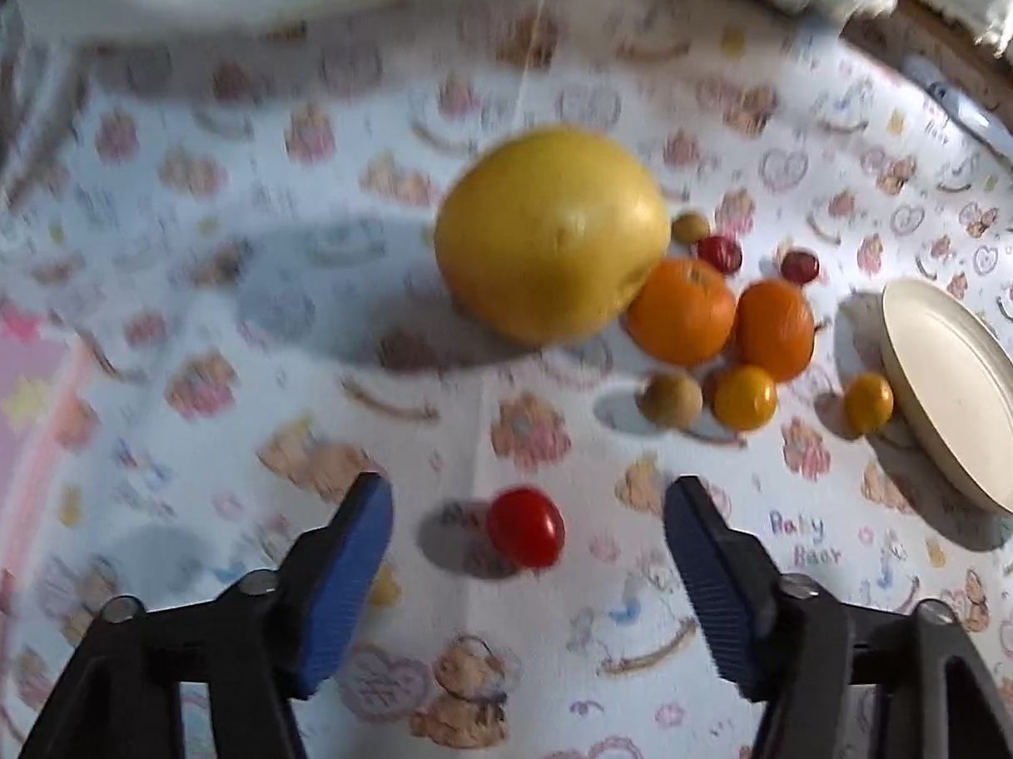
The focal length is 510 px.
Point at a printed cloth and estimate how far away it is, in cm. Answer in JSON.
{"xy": [218, 208], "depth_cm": 24.8}
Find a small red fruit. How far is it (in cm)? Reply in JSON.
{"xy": [801, 269], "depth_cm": 28.1}
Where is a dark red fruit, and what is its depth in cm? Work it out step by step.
Position in the image: (523, 523)
Opposite edges: (486, 528), (564, 528)
Span in the image = 564 - 486 = 78 px
True span ≈ 2.4 cm
Depth = focal length · true span / span in the image = 510 · 2.4 / 78 = 15.7 cm
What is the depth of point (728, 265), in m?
0.264
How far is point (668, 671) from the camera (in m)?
0.141
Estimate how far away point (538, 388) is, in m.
0.206
